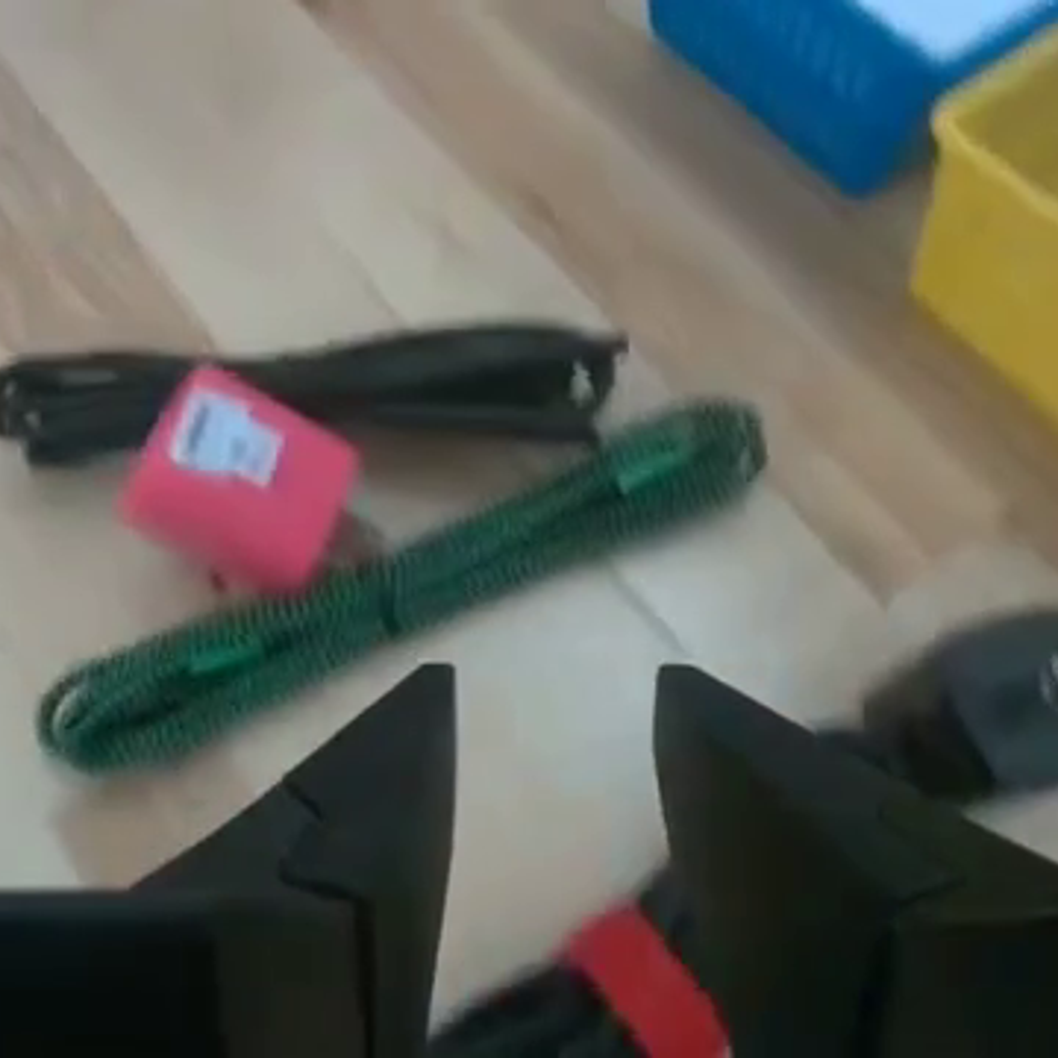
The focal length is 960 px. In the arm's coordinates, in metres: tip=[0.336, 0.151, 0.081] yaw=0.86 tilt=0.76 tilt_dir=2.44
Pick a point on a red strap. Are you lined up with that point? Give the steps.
Red strap: pixel (624, 959)
Where the gripper would land if lowered straight down: (521, 811)
Error right in the image ≈ 0.017 m
Error up in the image ≈ -0.029 m
Image right, in the arm's axes = (cos(yaw), sin(yaw)) = (cos(0.86), sin(0.86)) = (0.652, 0.758)
Image up, in the arm's axes = (-sin(yaw), cos(yaw)) = (-0.758, 0.652)
Move = error right × image right + error up × image up = 0.017 × (0.652, 0.758) + (-0.029) × (-0.758, 0.652) = (0.033, -0.006) m
Target = tip + move = (0.336, 0.151) + (0.033, -0.006) = (0.369, 0.145) m
Length of the move = √(0.033² + (-0.006)²) = 0.034 m
Lined up (within 0.02 m)? 0.034 ≥ 0.02, so no
